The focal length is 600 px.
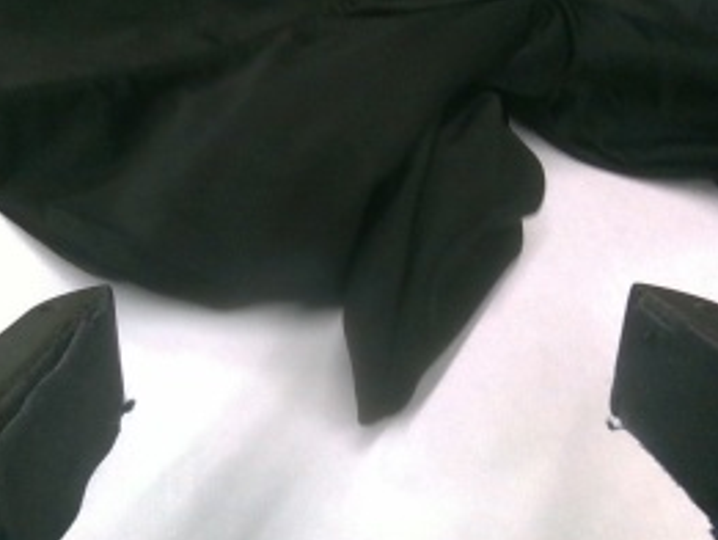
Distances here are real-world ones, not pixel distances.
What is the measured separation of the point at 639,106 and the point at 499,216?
0.091 m

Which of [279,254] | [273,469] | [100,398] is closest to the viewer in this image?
[100,398]

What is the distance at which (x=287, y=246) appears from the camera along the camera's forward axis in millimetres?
181

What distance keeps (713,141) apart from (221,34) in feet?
0.677

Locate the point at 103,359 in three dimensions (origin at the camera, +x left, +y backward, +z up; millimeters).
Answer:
(38, -86, -13)

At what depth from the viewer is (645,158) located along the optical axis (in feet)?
0.821

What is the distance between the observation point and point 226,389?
167 millimetres

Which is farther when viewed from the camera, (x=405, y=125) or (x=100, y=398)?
(x=405, y=125)

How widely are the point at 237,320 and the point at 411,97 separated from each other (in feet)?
0.343

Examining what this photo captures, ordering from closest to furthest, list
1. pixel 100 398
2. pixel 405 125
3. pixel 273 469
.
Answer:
pixel 100 398
pixel 273 469
pixel 405 125

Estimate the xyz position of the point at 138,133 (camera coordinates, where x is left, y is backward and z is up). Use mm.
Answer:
(79, -209, 49)

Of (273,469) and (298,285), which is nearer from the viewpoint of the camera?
(273,469)

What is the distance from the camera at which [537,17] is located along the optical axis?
0.257 metres

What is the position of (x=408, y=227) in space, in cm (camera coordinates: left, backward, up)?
(-1.5, -19.5, 1.4)

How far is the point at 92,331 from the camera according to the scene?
83 millimetres

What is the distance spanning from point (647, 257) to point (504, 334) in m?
0.071

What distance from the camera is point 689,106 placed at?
25.2cm

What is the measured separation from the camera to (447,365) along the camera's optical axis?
0.185 m

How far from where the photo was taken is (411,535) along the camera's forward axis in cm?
15.5

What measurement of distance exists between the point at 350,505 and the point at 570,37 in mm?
207

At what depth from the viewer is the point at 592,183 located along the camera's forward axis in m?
0.243

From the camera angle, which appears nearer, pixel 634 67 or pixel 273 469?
pixel 273 469
